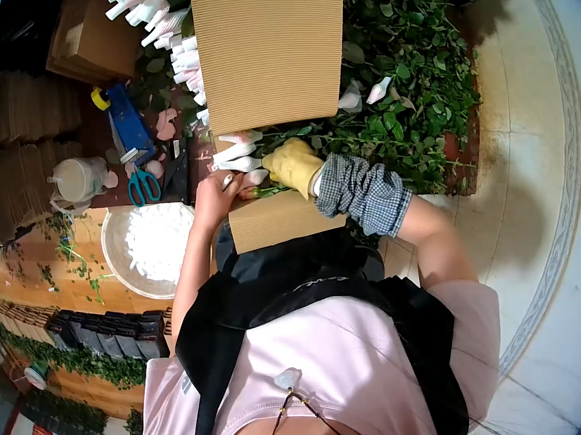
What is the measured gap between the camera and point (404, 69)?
0.413 meters

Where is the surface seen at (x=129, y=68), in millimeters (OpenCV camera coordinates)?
(-368, -345, 394)

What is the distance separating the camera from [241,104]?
0.332 m

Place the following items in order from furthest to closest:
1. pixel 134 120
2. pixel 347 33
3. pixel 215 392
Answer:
pixel 134 120
pixel 347 33
pixel 215 392

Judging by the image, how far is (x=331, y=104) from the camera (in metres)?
0.373

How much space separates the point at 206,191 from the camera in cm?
41.4

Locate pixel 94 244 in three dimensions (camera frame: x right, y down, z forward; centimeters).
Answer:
(-134.2, 20.1, 127.7)

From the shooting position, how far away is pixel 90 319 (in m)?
1.248

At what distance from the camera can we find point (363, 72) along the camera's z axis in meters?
0.433

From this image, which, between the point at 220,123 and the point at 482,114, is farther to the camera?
the point at 482,114

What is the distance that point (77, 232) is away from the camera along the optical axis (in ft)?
3.963

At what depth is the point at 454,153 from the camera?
2.361 ft

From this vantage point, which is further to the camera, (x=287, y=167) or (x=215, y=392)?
(x=287, y=167)

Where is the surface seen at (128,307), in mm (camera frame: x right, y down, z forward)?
(-1213, 697, 1459)

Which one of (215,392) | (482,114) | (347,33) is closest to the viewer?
(215,392)

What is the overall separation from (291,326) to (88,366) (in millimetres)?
2473

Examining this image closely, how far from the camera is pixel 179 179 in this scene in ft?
1.645

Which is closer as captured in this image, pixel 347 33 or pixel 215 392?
pixel 215 392

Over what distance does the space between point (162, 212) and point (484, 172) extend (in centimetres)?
151.1

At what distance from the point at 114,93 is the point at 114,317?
169.7 cm

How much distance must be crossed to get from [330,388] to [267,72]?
0.387m

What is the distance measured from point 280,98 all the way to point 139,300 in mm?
1748

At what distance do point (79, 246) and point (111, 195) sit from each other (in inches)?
50.78
